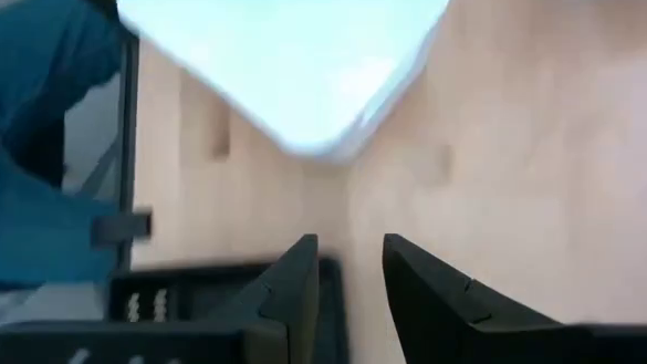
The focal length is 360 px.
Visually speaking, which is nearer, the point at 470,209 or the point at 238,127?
the point at 470,209

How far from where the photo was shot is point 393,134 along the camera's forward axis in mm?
269

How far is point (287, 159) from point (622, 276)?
0.760 ft

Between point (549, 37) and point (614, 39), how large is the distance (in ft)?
0.131

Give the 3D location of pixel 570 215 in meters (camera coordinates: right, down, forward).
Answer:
(0.159, 0.021, 0.234)

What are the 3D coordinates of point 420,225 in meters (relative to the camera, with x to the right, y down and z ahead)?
(0.067, 0.030, 0.251)

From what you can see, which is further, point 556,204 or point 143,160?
point 143,160

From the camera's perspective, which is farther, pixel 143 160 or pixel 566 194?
pixel 143 160

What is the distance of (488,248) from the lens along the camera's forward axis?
0.785 ft

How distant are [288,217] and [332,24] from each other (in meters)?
0.137

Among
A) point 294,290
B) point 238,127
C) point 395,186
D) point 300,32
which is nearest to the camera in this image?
point 294,290

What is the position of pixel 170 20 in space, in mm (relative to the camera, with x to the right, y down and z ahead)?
(-109, -115, 254)

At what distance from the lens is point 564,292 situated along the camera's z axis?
22.5 centimetres

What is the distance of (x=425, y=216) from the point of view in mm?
252

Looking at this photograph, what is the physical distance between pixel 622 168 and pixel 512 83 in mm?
88

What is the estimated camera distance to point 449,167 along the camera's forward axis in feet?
0.838

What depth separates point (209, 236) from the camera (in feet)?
0.923

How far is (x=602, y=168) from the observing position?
23.6 centimetres

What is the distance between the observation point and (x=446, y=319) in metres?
0.066

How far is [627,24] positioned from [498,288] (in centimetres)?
20.1

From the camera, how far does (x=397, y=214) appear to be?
0.839 ft

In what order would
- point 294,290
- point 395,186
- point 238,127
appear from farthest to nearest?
point 238,127 → point 395,186 → point 294,290

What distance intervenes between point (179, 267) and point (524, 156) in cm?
25.4
